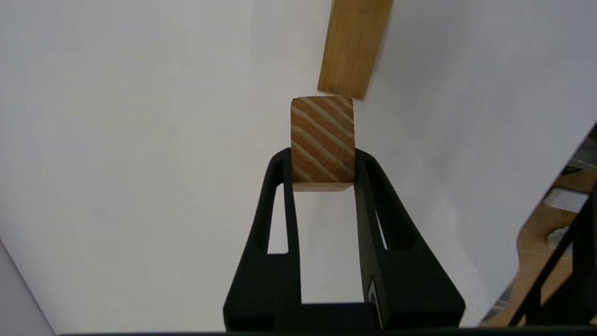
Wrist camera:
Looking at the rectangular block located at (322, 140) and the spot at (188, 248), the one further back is the spot at (188, 248).
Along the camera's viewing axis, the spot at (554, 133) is 8.6 inches out.
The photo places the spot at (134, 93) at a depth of 9.9 inches.
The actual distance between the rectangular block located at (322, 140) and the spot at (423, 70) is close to 5.3 inches.
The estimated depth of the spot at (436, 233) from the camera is 11.1 inches.
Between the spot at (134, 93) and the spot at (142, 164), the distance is 2.8 inches.
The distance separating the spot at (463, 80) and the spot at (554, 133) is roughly 3.2 inches.
